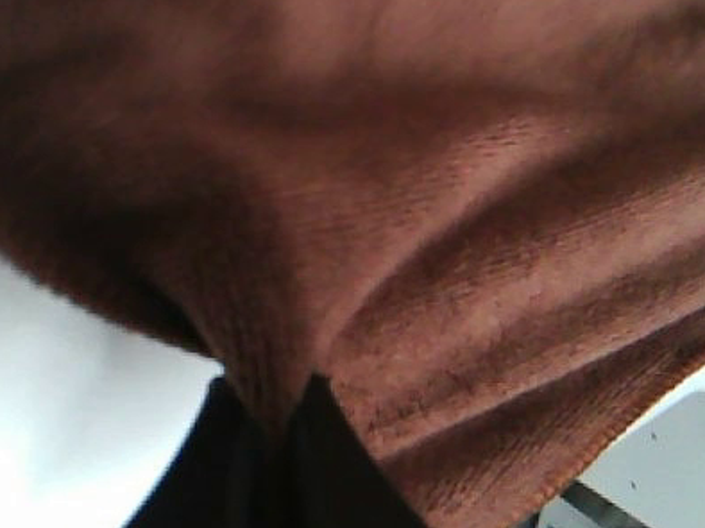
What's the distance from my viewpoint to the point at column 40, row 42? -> About 10.9 cm.
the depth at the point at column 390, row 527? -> About 8.3 cm.
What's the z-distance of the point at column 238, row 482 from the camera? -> About 9.0 cm.
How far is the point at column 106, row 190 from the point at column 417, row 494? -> About 10.7 cm.
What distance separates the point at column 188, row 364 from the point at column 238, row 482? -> About 8.0 cm.
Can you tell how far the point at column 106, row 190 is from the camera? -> About 11.7 cm.
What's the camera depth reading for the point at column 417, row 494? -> About 19.3 cm.
